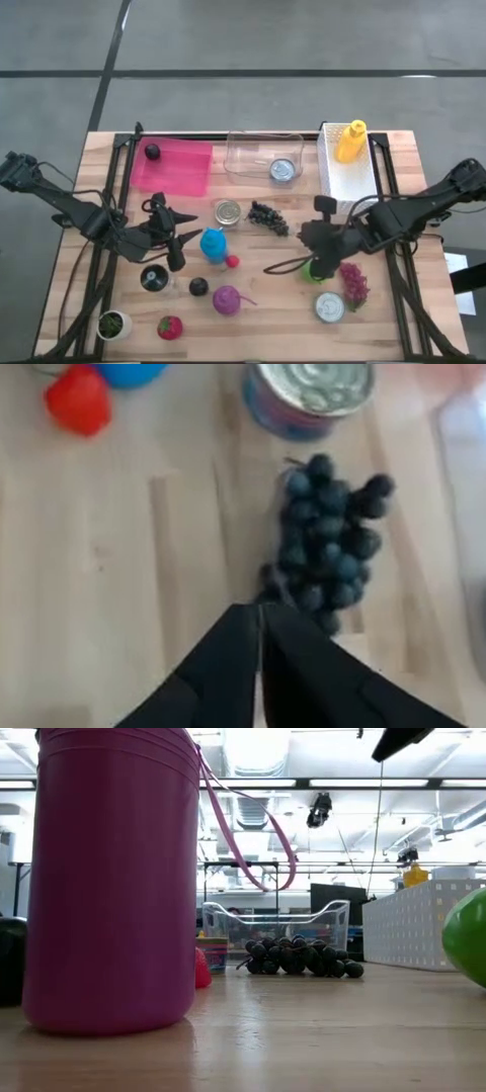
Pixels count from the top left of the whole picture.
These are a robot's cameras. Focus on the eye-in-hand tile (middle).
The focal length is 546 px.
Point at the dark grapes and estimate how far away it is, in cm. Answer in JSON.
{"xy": [328, 543], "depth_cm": 32.0}
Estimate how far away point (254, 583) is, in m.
0.34
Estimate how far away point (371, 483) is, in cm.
34.9
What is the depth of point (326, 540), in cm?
32.1
